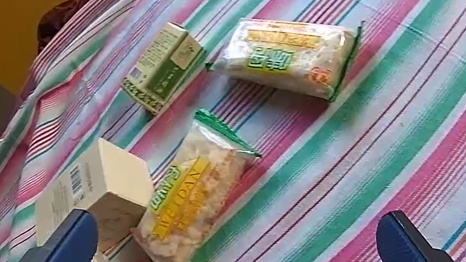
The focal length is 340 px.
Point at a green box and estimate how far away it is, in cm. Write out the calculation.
Pixel: (165, 65)
Opposite edges: (136, 101), (190, 35)
Apparent size = √((190 - 136)² + (101 - 35)²) = 85 px
True size ≈ 6.8 cm
Distance from the camera = focal length × true size / apparent size = 340 × 6.8 / 85 = 27.2 cm
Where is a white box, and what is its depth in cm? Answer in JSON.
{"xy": [100, 195], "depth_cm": 19.7}
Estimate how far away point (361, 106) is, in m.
0.185
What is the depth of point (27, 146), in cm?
36.7
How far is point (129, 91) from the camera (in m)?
0.260
